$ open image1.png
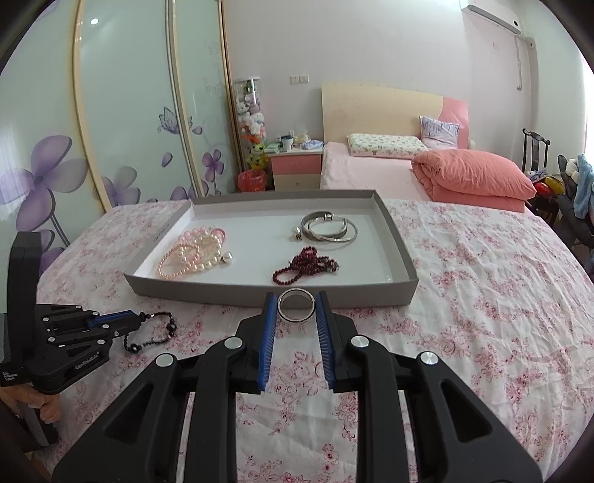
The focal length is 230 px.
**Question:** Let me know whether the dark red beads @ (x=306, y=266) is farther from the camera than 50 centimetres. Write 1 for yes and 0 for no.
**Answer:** 0

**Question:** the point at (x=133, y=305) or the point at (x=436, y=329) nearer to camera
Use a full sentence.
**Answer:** Comparing the point at (x=133, y=305) with the point at (x=436, y=329), the nearer to the camera is the point at (x=436, y=329).

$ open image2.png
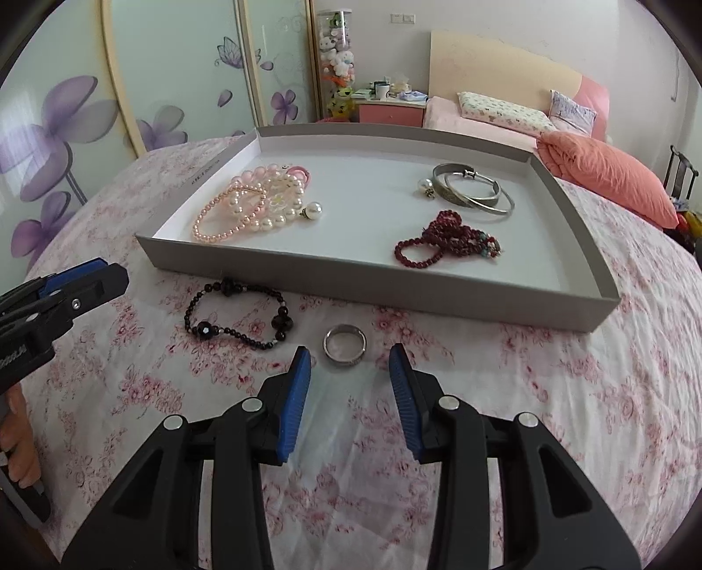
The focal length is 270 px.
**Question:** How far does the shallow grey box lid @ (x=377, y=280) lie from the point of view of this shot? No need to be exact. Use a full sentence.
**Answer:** The z-distance from the camera to the shallow grey box lid @ (x=377, y=280) is 13 centimetres.

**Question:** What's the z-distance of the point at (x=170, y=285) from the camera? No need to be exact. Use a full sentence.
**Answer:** The point at (x=170, y=285) has a depth from the camera of 16 centimetres.

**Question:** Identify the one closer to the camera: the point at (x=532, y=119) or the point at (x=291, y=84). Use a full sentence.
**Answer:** For the point at (x=532, y=119) versus the point at (x=291, y=84), closer to the camera is the point at (x=532, y=119).

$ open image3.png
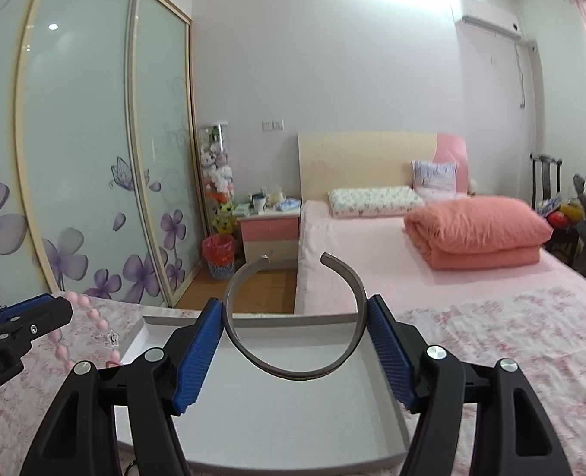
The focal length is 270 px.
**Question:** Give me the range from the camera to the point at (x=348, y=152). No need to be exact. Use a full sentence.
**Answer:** From the viewpoint of this photo, the point at (x=348, y=152) is 201 centimetres away.

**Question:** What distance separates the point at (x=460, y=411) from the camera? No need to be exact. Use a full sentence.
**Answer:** From where the picture was taken, the point at (x=460, y=411) is about 5 centimetres away.

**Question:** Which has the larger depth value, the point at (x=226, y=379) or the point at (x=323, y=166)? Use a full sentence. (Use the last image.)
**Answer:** Comparing how far the point at (x=226, y=379) and the point at (x=323, y=166) are from the camera, the farther is the point at (x=323, y=166).

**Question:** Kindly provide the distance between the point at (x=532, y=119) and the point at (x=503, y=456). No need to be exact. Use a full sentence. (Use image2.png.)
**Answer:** The point at (x=532, y=119) and the point at (x=503, y=456) are 187 centimetres apart.

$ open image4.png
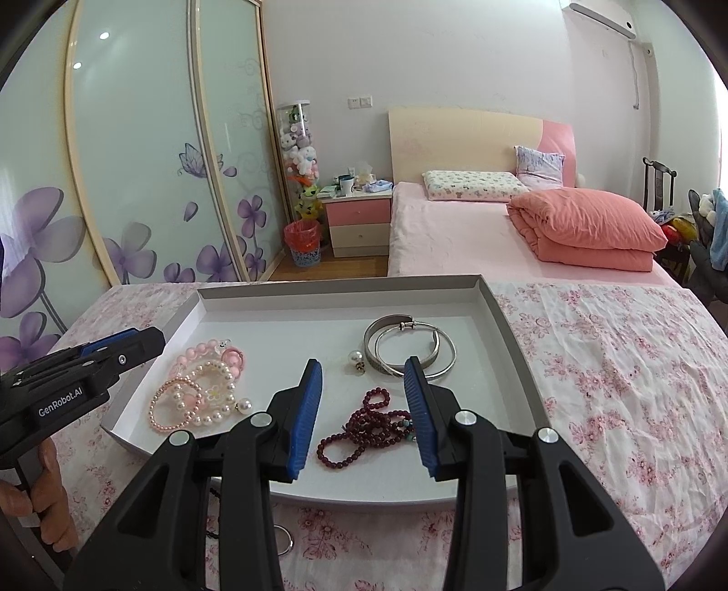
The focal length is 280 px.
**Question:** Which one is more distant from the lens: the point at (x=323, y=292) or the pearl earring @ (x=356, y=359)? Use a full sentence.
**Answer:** Checking the point at (x=323, y=292) against the pearl earring @ (x=356, y=359), the farther from the camera turns out to be the point at (x=323, y=292).

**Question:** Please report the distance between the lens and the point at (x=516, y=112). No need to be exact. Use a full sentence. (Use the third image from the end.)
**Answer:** The point at (x=516, y=112) lies at roughly 119 centimetres from the camera.

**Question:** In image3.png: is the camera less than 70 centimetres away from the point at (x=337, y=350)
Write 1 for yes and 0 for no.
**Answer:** 1

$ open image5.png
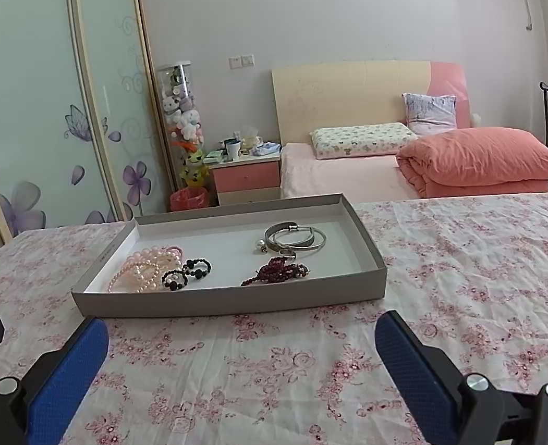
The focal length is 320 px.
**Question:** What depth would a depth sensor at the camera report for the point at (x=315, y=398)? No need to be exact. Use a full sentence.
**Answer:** The point at (x=315, y=398) appears at a camera distance of 20 centimetres.

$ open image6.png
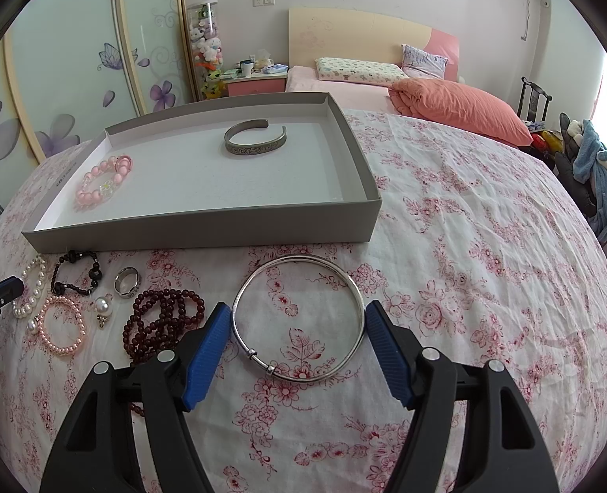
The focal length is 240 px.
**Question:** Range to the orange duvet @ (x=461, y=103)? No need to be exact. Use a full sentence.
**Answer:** Judging by eye, the orange duvet @ (x=461, y=103) is 75 centimetres from the camera.

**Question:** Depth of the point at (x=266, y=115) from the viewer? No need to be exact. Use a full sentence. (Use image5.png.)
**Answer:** The estimated depth of the point at (x=266, y=115) from the camera is 225 centimetres.

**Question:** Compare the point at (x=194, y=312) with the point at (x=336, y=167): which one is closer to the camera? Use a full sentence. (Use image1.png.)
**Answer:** Of the point at (x=194, y=312) and the point at (x=336, y=167), the camera is closer to the point at (x=194, y=312).

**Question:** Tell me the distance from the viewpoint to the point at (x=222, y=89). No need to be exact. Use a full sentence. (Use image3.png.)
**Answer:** The point at (x=222, y=89) has a depth from the camera of 193 centimetres.

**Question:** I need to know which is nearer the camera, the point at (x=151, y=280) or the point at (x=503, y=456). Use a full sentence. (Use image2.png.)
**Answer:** In the comparison between the point at (x=151, y=280) and the point at (x=503, y=456), the closer to the camera is the point at (x=503, y=456).

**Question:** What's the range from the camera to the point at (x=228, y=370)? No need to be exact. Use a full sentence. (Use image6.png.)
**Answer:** The point at (x=228, y=370) has a depth from the camera of 10 centimetres.

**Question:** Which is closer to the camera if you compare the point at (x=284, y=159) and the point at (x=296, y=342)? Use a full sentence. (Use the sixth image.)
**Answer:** Checking the point at (x=284, y=159) against the point at (x=296, y=342), the one with less depth is the point at (x=296, y=342).

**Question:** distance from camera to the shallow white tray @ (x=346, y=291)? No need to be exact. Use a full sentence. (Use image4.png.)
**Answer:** The estimated depth of the shallow white tray @ (x=346, y=291) from the camera is 29 centimetres.

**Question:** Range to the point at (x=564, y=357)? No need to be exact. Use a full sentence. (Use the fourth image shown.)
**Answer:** The estimated depth of the point at (x=564, y=357) from the camera is 20 centimetres.

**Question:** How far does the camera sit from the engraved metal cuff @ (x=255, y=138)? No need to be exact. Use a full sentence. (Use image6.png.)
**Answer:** The z-distance from the camera to the engraved metal cuff @ (x=255, y=138) is 23 centimetres.

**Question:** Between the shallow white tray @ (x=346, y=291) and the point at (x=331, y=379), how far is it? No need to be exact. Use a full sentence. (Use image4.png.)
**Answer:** In the real scene, the point at (x=331, y=379) and the shallow white tray @ (x=346, y=291) are separated by 10 centimetres, point to point.

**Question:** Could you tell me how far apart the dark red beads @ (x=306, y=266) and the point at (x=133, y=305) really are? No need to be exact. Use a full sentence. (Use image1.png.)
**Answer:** The real-world distance between the dark red beads @ (x=306, y=266) and the point at (x=133, y=305) is approximately 22 centimetres.

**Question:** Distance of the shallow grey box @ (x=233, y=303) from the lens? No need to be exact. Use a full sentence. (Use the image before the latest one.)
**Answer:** Looking through the camera, the shallow grey box @ (x=233, y=303) is about 29 centimetres away.

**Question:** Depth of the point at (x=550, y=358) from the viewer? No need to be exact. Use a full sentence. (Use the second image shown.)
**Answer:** The camera sees the point at (x=550, y=358) at a depth of 12 centimetres.

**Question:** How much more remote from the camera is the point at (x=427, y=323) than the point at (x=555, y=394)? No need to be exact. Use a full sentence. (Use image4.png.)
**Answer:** Along the optical axis, the point at (x=427, y=323) lies beyond the point at (x=555, y=394) by 9 centimetres.

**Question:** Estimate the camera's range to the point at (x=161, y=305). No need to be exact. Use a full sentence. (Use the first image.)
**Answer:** The estimated depth of the point at (x=161, y=305) from the camera is 22 centimetres.

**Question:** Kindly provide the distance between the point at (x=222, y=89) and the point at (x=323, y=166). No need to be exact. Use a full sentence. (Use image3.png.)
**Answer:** The distance from the point at (x=222, y=89) to the point at (x=323, y=166) is 109 centimetres.

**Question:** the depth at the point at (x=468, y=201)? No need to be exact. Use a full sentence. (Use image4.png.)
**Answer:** The point at (x=468, y=201) lies at roughly 150 centimetres from the camera.

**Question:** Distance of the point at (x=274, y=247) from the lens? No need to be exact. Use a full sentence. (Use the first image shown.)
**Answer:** From the lens, the point at (x=274, y=247) is about 30 centimetres away.

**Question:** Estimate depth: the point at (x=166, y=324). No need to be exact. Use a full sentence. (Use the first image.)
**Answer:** Looking through the camera, the point at (x=166, y=324) is about 20 centimetres away.

